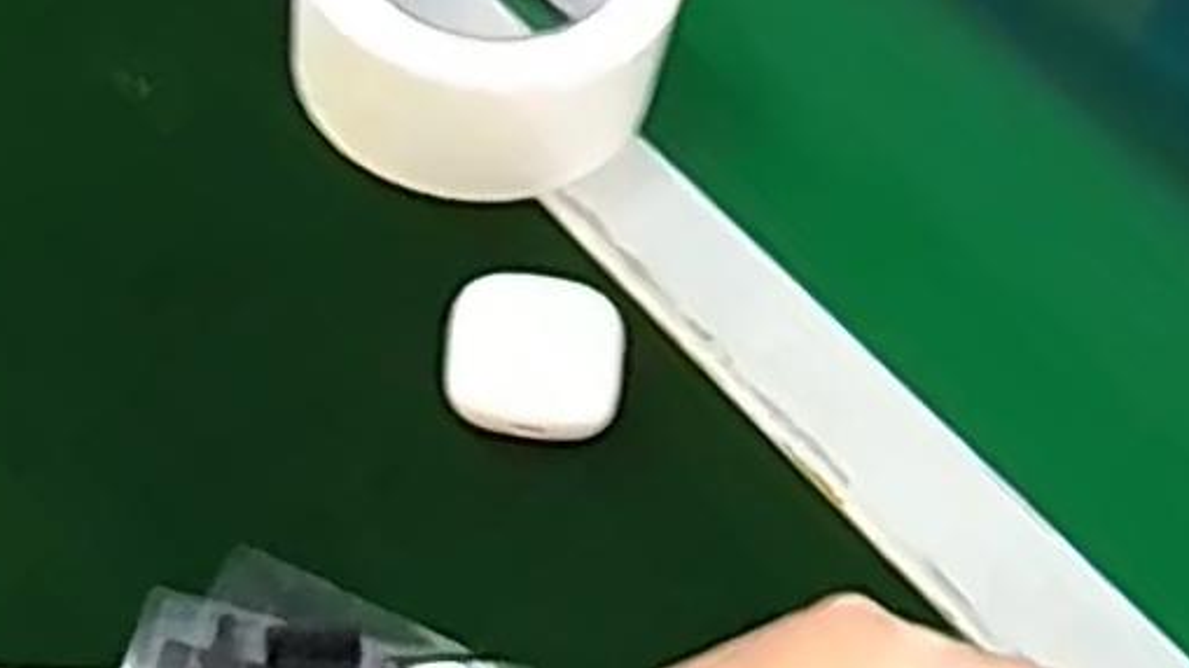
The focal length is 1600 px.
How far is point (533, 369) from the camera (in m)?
0.434
